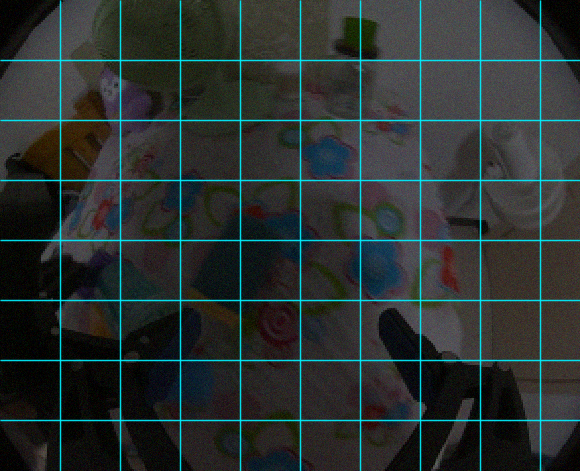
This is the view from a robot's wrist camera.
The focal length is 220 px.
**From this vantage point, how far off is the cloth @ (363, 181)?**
Around 11.6 in.

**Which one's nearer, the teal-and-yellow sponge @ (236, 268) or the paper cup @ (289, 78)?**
The teal-and-yellow sponge.

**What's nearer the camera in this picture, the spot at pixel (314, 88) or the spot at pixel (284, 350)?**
The spot at pixel (284, 350).

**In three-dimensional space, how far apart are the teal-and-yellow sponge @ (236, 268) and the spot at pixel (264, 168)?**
Around 6.7 in.

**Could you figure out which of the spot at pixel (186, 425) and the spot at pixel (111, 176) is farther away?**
The spot at pixel (111, 176).

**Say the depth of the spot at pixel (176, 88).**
Around 9.1 in.

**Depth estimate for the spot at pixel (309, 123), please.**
Around 13.4 in.

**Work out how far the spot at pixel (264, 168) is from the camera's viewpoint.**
Around 12.2 in.

